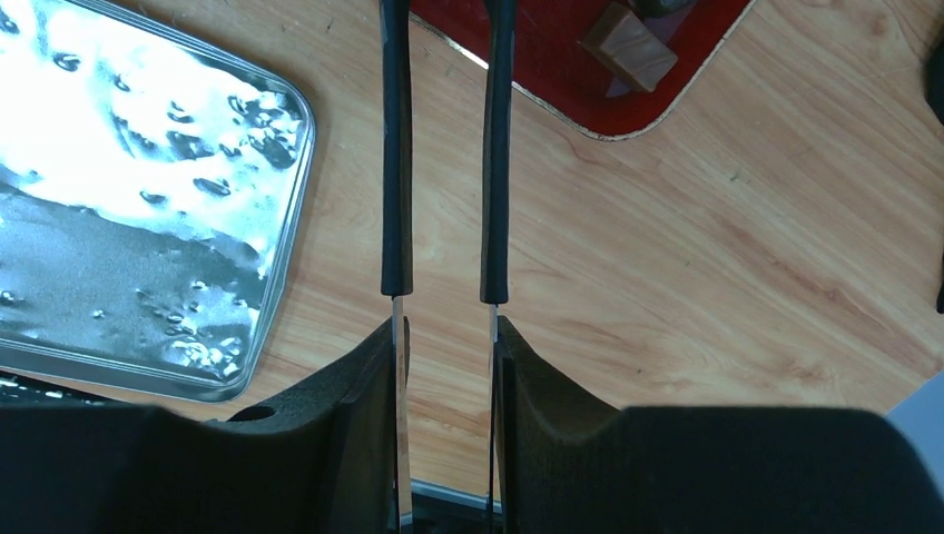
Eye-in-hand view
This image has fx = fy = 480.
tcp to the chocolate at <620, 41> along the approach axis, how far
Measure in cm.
11.4 cm
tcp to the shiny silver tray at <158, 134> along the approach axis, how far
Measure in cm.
9.3 cm
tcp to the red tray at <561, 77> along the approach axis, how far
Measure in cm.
12.1 cm
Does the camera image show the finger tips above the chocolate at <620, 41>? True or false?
false
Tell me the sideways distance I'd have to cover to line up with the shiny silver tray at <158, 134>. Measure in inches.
left 5.0 in
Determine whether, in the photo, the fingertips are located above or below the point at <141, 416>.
above
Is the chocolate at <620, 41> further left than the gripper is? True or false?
false
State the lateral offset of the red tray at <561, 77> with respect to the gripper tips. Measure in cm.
right 4.8 cm
